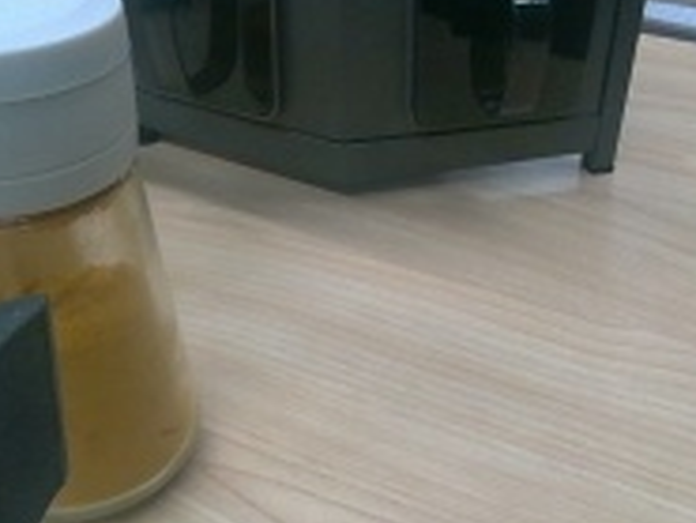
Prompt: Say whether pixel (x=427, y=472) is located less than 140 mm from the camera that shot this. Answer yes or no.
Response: no

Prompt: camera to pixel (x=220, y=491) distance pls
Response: roughly 249 mm

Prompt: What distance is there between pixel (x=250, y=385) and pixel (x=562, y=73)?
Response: roughly 203 mm

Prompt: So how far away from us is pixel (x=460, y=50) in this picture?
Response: roughly 355 mm

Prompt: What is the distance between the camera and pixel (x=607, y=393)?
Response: roughly 285 mm

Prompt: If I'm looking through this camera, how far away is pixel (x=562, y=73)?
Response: roughly 372 mm

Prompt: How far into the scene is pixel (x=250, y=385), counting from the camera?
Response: roughly 289 mm

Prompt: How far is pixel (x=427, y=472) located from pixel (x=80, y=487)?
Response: roughly 103 mm

